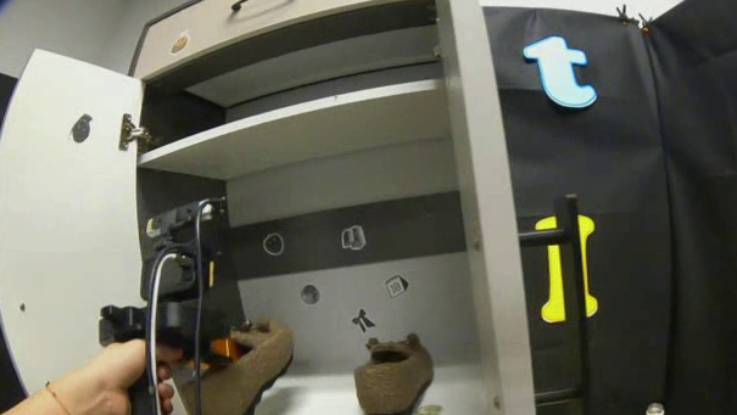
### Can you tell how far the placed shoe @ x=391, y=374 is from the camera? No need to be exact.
445 mm

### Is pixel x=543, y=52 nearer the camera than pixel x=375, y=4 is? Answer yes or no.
no

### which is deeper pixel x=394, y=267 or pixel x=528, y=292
pixel x=528, y=292

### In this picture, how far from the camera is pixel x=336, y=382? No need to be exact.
596 mm

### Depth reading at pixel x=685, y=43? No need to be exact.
804 mm

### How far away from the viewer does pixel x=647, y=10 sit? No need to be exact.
1044 mm

